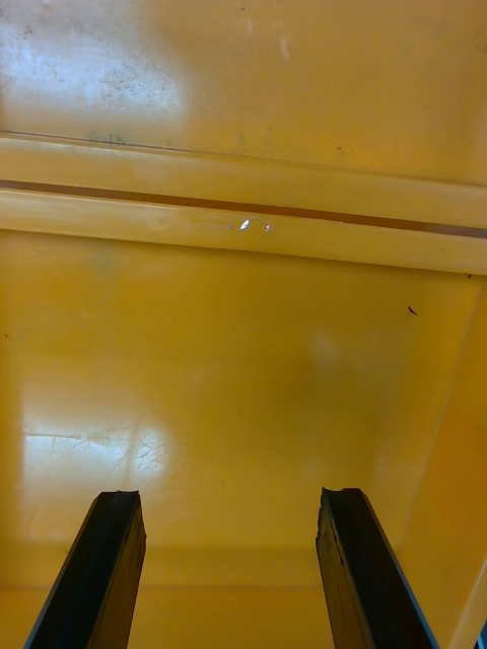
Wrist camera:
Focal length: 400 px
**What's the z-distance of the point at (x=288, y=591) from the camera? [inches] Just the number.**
12.3

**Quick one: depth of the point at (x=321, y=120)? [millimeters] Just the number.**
204

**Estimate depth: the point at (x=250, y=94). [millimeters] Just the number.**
198

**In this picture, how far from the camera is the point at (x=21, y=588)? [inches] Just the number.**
11.5

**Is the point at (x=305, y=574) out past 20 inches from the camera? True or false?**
false

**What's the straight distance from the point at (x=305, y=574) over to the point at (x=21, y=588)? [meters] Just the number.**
0.215

